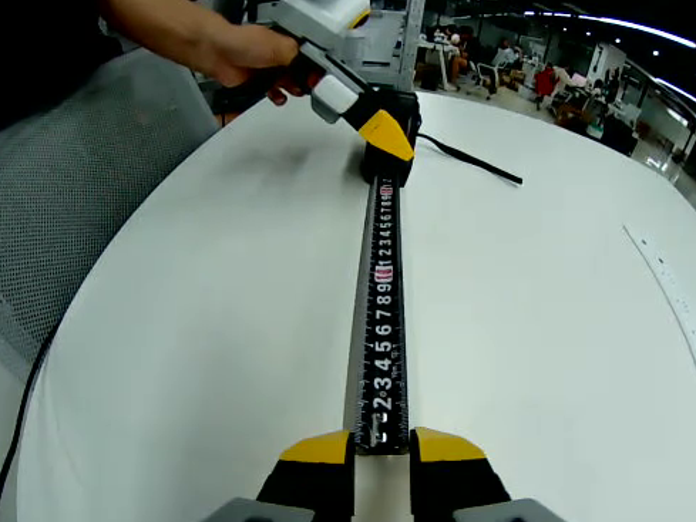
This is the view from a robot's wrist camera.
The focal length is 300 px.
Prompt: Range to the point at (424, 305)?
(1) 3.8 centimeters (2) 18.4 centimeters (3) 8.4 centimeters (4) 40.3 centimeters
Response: (2) 18.4 centimeters

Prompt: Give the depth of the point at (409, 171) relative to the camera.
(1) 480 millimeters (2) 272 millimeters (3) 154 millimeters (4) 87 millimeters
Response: (2) 272 millimeters

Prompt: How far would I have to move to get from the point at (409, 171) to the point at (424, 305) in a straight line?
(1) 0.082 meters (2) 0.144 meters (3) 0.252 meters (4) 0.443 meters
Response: (2) 0.144 meters

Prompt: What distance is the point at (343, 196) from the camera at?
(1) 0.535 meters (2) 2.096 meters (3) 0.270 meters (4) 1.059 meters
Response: (3) 0.270 meters

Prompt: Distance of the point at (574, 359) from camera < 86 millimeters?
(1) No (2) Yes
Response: (1) No

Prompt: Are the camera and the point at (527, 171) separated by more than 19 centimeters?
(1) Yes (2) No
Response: (1) Yes

